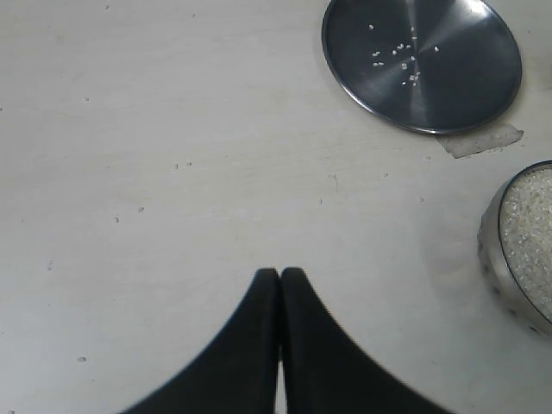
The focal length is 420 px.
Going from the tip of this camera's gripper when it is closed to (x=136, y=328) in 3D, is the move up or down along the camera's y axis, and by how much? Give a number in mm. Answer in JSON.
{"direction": "down", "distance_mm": 67}

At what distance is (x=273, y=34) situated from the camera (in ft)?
1.404

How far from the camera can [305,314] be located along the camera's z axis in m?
0.089

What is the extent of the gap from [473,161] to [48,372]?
1.267 ft

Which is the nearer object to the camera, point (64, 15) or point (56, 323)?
point (56, 323)

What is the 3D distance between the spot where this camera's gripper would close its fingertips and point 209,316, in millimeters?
209

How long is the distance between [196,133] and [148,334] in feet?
0.548

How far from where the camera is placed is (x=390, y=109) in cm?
40.4

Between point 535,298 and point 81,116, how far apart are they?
1.217ft

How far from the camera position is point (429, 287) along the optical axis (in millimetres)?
347

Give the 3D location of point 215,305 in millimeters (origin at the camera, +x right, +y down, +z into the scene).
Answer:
(-44, 88, 316)

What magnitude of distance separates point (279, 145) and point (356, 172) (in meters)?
0.074

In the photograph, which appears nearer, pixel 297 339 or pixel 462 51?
pixel 297 339

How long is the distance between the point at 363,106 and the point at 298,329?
0.336 m

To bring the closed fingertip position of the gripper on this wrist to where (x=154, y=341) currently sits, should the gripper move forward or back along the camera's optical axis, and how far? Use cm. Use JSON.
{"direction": "forward", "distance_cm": 18.1}

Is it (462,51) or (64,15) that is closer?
(64,15)

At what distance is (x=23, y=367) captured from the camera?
0.925 feet

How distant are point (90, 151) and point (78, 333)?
0.141 metres

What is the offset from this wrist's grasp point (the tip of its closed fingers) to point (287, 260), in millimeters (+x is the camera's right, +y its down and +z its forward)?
(9, 26, 219)

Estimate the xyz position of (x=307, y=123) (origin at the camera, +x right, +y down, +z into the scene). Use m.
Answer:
(0.030, -0.059, 0.392)

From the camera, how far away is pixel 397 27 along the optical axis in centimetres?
45.3

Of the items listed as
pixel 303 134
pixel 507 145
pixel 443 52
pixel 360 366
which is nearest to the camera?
pixel 360 366

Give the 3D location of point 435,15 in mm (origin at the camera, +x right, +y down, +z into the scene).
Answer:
(173, -186, 463)

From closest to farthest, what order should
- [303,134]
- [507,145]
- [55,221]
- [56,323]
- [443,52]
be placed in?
[56,323] < [55,221] < [303,134] < [507,145] < [443,52]

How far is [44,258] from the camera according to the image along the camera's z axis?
311mm

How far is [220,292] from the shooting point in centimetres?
32.0

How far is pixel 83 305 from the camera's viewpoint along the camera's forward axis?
0.302 m
